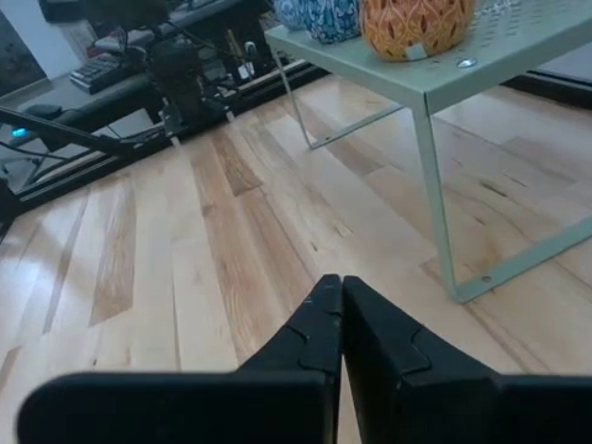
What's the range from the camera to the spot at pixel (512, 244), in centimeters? 29.6 cm.
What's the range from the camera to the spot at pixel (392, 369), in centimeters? 6.2 cm.
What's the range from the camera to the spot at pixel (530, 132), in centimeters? 40.0 cm.
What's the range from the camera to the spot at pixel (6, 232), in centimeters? 66.3 cm.
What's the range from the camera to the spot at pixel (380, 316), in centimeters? 7.9 cm.
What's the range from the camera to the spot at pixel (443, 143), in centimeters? 43.5 cm.
